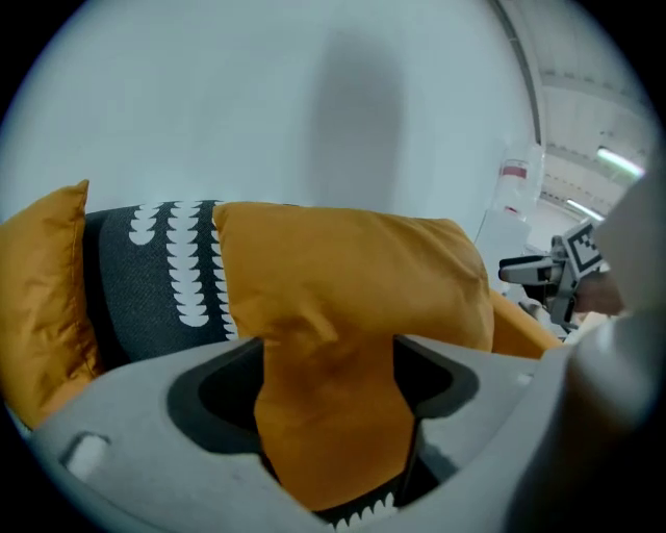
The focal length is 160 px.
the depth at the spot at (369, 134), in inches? Roughly 10.1 in
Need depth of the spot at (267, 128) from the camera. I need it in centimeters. Roughly 18.8 cm
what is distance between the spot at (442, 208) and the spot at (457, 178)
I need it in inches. Roughly 5.1 in
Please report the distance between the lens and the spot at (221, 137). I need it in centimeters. Roughly 16.6 cm
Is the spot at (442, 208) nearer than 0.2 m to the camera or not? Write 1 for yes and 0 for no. 0
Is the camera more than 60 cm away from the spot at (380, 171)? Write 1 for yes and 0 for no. 0
